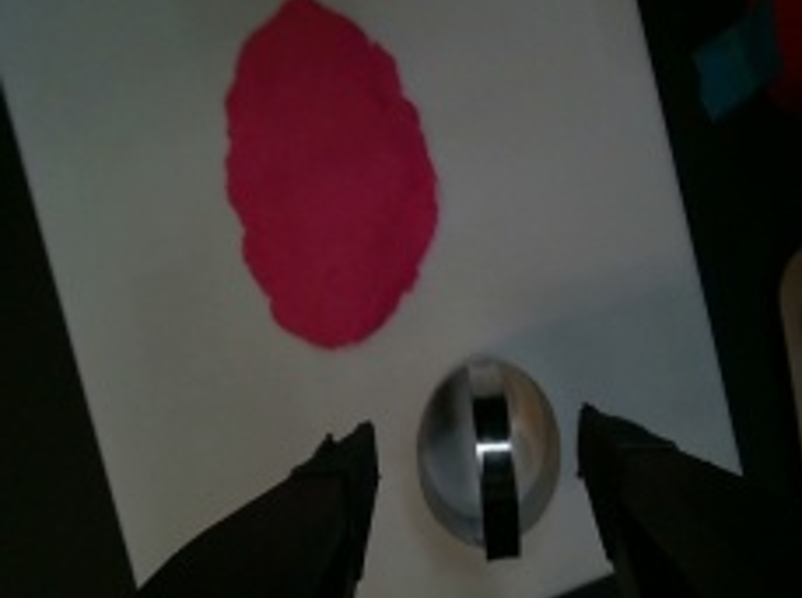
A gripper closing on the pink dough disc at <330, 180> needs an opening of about nine centimetres.
